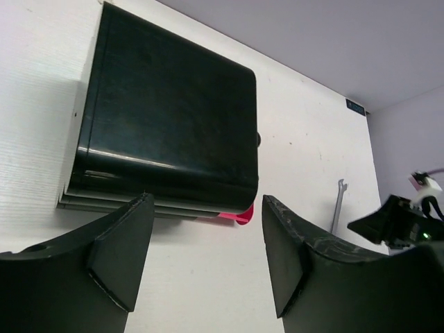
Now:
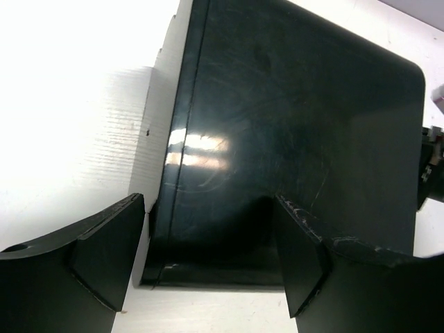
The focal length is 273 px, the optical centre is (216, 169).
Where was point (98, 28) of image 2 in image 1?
[39, 49]
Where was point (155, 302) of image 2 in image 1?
hidden
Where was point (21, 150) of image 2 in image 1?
out of view
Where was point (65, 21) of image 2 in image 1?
[10, 41]
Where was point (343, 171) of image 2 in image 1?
[201, 123]
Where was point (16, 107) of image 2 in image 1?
out of view
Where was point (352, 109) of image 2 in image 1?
[205, 90]
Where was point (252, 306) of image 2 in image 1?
[168, 273]
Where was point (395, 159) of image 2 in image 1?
[237, 123]
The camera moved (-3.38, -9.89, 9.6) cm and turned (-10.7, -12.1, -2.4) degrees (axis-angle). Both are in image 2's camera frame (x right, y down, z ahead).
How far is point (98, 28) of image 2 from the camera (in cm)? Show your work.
Match in image 1: (39, 49)
Lens distortion: small
Corrected for the turn = (39, 49) rotated by (10.7, 12.1, 2.4) degrees = (105, -7)
Parallax in y = -7 - 28 = -35 px
Pixels from centre = -7 - 169 = -176 px
Depth = (focal length · move down - pixels from centre · move ahead) / parallax = (273 · (-9.89) - (-176) · 9.6) / (-35) = (-2699.97 - (-1689.6)) / (-35) = -1010.37 / (-35) = 28.9 cm
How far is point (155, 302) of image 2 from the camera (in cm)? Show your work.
Match in image 1: hidden, so can't triangulate
Depth ≈ 30.2 cm
